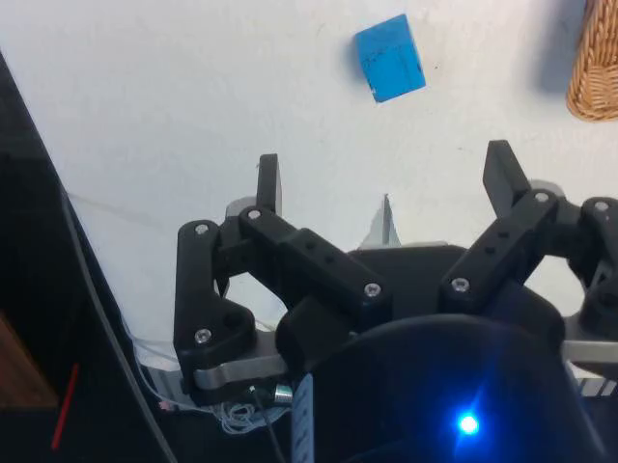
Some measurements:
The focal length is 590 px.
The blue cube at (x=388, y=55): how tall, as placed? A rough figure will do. 5cm.
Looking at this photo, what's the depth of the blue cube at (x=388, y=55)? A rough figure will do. 52cm.
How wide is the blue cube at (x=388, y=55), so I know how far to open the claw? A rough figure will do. 5cm.
